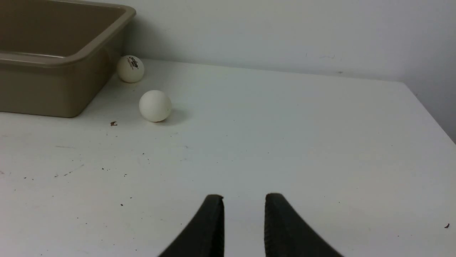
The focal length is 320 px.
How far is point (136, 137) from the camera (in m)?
0.399
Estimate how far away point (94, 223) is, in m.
0.294
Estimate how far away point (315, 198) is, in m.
0.337
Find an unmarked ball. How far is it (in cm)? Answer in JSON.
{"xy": [155, 107], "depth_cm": 40.8}
